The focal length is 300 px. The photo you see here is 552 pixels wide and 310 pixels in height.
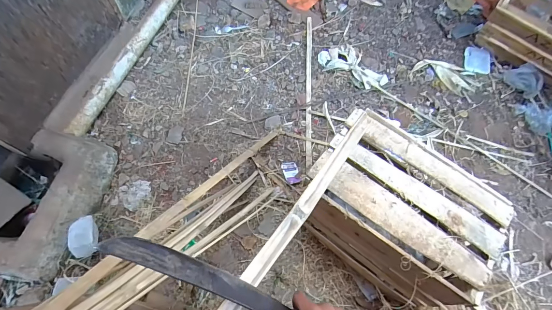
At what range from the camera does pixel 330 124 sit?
4.572 ft

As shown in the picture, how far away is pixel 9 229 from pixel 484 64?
2.308 metres

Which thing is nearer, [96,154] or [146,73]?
[96,154]

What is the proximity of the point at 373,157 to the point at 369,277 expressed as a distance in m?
0.494

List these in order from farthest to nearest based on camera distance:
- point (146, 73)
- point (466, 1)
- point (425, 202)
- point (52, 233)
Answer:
1. point (466, 1)
2. point (146, 73)
3. point (52, 233)
4. point (425, 202)

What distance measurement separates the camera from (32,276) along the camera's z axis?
1009mm

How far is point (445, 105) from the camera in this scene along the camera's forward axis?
150.4 centimetres

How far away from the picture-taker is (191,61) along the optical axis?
5.090 feet

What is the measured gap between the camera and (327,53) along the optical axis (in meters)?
1.586

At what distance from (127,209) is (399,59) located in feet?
4.994

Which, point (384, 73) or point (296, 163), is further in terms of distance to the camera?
point (384, 73)

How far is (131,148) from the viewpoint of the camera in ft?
4.390

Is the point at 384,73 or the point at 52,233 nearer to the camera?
the point at 52,233

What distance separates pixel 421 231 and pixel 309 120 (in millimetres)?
761

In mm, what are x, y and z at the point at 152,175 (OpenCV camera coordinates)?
(-524, 88, 1281)

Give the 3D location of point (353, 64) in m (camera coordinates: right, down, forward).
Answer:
(0.397, -0.464, 1.548)

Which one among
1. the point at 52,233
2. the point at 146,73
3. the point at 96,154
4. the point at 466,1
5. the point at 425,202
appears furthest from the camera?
the point at 466,1

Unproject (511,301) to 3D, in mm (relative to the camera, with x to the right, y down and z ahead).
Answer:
(875, 546, 1119)

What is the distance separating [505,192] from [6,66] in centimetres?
205.2

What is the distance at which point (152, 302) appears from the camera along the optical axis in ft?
3.124

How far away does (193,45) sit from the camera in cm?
158.5

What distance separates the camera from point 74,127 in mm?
1284

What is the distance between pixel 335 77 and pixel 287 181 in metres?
0.630
